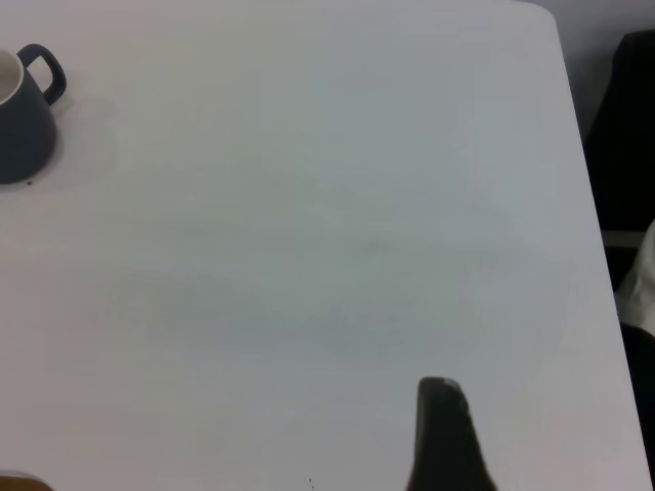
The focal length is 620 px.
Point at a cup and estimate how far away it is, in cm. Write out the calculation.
Location: (28, 130)
Endpoints: (33, 44), (33, 174)
Size in the image = 174 − 44 = 130 px
Real size ≈ 10.9 cm
Depth = focal length × real size ÷ size in the image = 620 × 10.9 ÷ 130 = 52.0 cm
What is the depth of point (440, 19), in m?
0.692
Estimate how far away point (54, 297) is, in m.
0.496
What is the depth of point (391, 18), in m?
0.687
